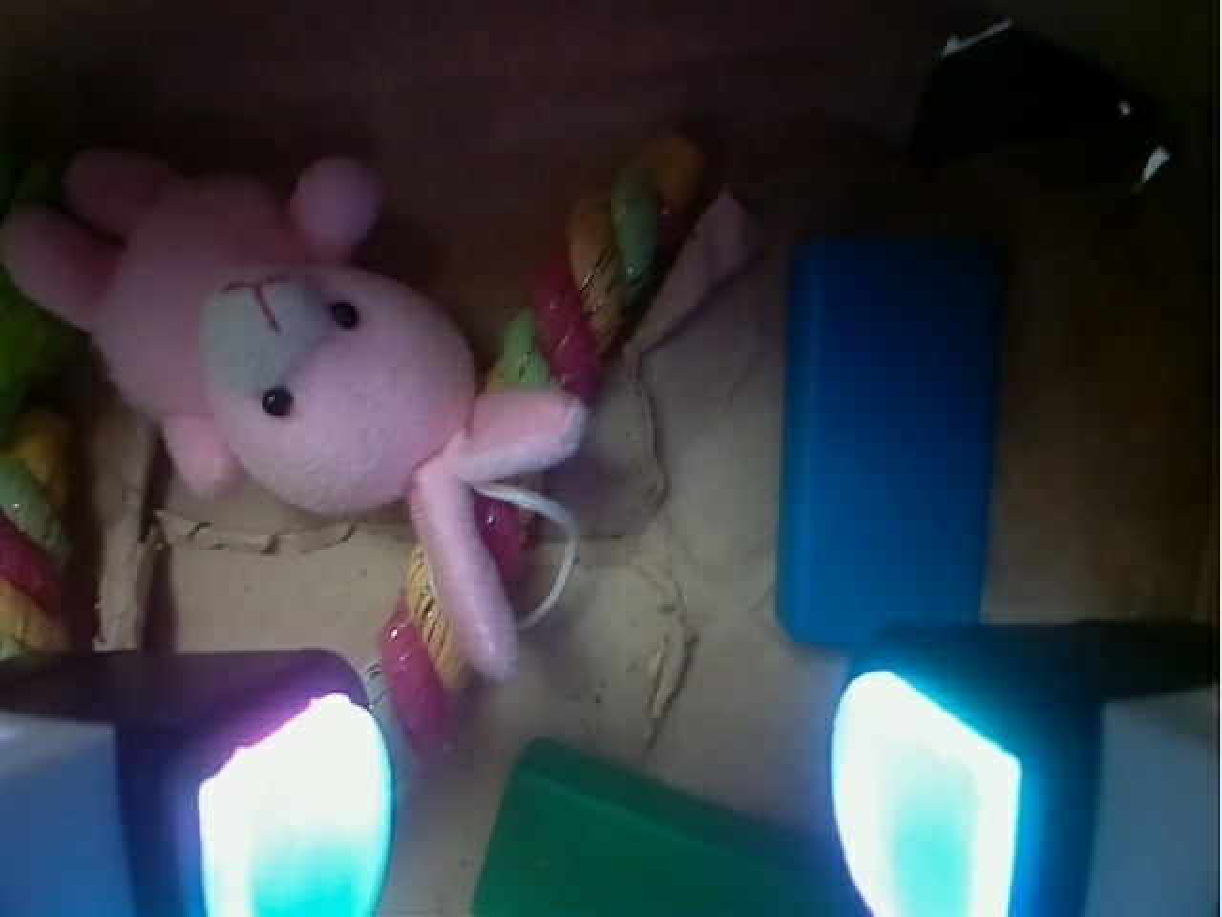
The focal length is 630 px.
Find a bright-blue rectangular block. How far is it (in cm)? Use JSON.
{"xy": [892, 319], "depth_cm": 10.2}
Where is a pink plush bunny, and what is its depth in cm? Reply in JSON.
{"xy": [291, 367], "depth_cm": 9.1}
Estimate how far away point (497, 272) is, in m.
0.125
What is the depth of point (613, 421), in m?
0.122
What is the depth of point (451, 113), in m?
0.121
